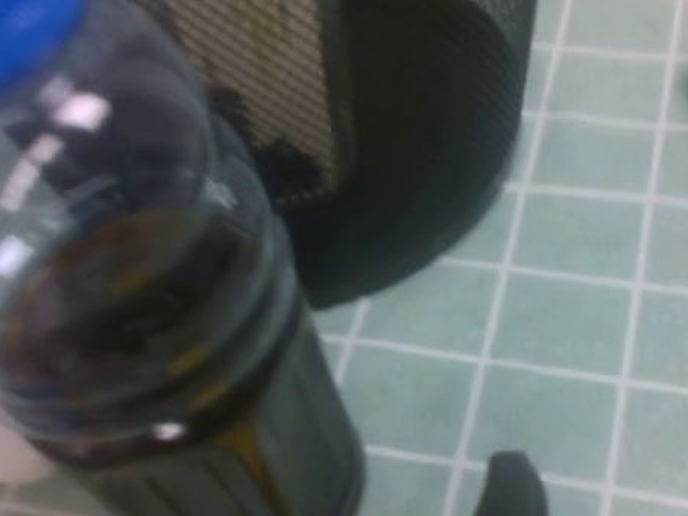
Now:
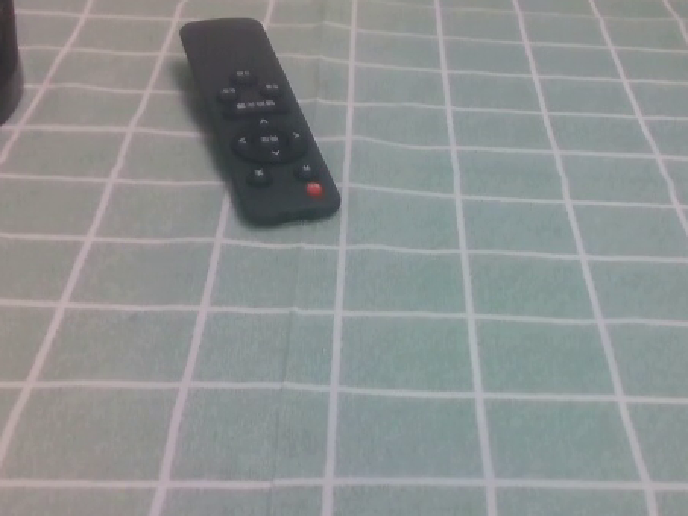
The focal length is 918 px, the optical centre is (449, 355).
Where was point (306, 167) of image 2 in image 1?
out of view
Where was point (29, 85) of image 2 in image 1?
[526, 113]
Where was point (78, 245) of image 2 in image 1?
[612, 391]
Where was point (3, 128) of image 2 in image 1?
[507, 187]
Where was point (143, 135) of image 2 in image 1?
[665, 209]
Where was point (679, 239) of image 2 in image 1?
out of view
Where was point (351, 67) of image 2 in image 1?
out of view
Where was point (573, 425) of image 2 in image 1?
out of view
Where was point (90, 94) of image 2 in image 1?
[595, 132]
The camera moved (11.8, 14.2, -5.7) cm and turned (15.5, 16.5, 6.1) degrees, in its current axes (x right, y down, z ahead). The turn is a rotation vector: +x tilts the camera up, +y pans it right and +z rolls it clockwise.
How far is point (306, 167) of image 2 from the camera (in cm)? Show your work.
Match in image 1: out of view, so can't triangulate
Estimated depth ~ 40.0 cm
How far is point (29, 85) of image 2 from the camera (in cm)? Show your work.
Match in image 1: (526, 113)
Lens distortion: small
Corrected for the turn = (526, 113) rotated by (-15.5, -16.5, -6.1) degrees = (247, 373)
Shift in y = 373 - 85 = 288 px
Pixels from centre = 373 - 355 = 18 px
Depth = (focal length * move down - pixels from centre * move ahead) / shift = (918 * 14.2 - 18 * (-5.7)) / 288 = (13035.6 - (-102.6)) / 288 = 13138.2 / 288 = 45.6 cm
